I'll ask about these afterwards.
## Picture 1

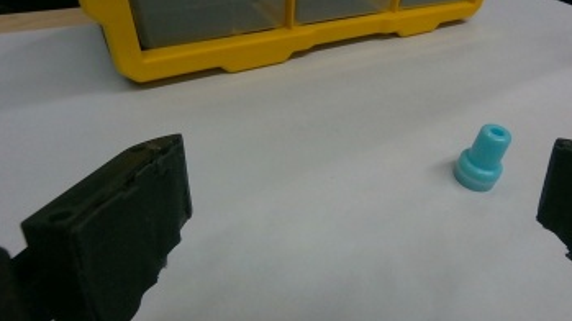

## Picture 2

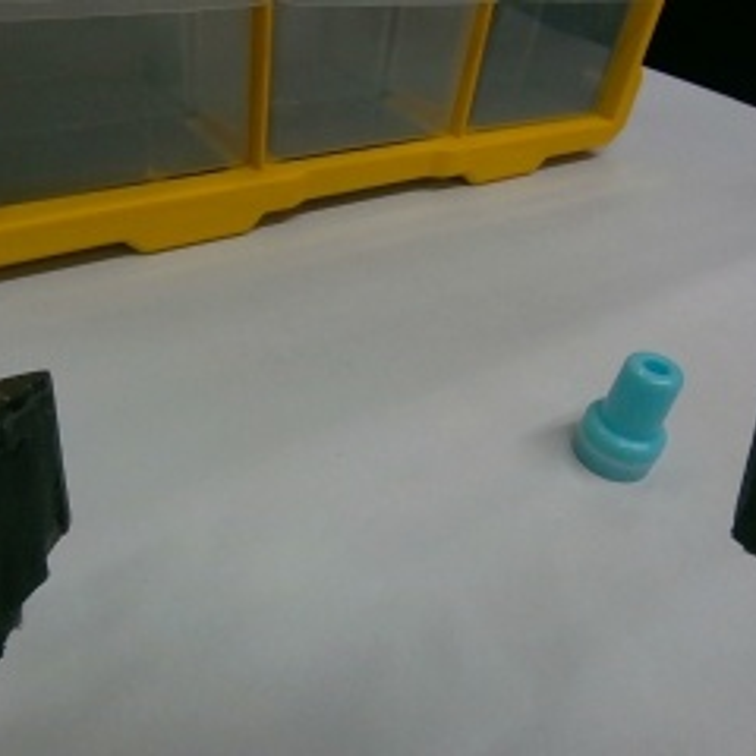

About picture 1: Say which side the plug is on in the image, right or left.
right
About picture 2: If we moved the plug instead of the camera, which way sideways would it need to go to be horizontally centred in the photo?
left
